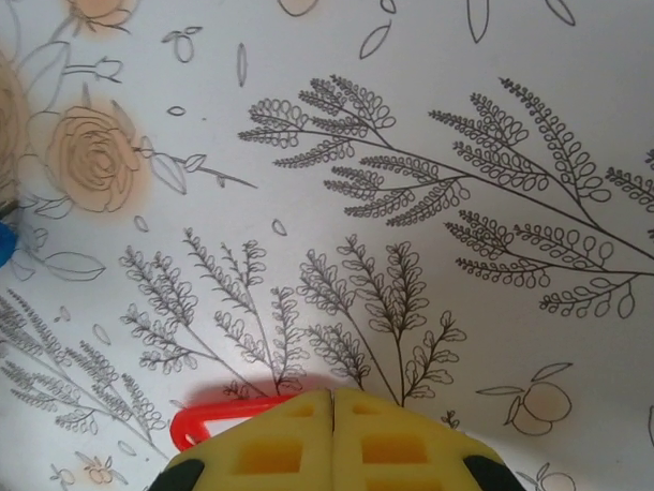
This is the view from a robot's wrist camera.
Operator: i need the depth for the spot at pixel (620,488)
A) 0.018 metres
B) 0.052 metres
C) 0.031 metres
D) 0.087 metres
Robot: D
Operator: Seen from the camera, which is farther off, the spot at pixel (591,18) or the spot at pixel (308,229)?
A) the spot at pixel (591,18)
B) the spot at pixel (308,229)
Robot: B
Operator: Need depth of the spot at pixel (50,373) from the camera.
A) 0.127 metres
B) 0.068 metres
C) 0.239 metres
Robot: A
